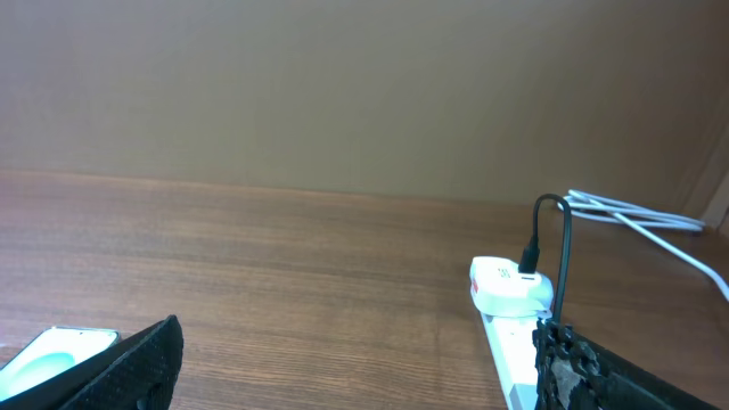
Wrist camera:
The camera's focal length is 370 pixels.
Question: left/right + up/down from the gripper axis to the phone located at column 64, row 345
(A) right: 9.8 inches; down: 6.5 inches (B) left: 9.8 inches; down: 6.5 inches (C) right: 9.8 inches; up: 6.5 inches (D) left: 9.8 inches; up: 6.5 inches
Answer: (B) left: 9.8 inches; down: 6.5 inches

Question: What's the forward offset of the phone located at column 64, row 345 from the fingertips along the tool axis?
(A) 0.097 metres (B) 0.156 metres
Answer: (B) 0.156 metres

